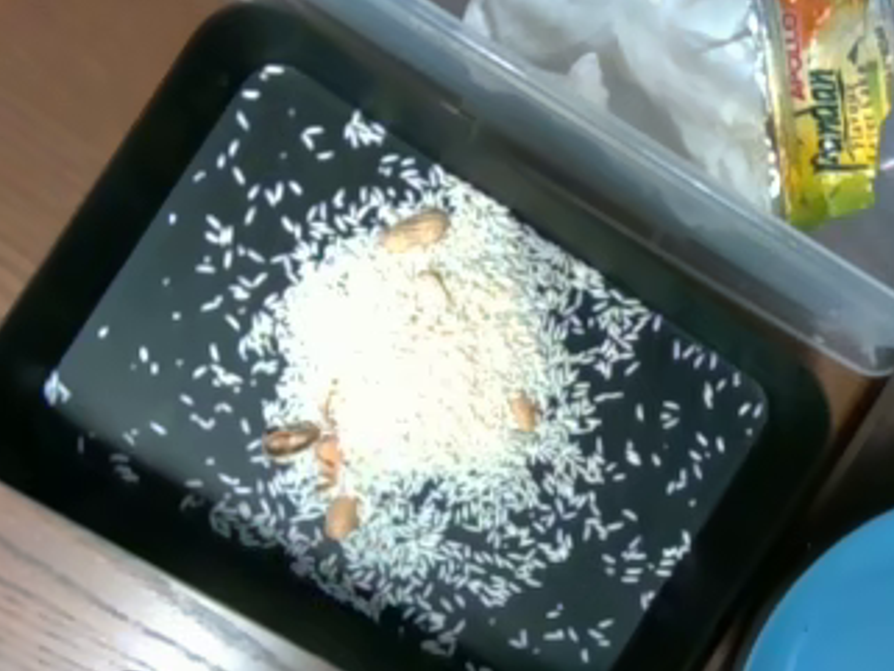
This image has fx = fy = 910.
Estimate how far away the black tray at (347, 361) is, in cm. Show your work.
Real span ~ 29.9 cm
Opposite edges: (84, 202), (739, 598)
Span in the image = sqrt((739 - 84)**2 + (598 - 202)**2) = 765 px
Depth = focal length * real span / span in the image = 910 * 29.9 / 765 = 35.6 cm
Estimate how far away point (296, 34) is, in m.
0.34
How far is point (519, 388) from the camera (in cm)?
36.5
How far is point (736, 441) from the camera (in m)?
0.38
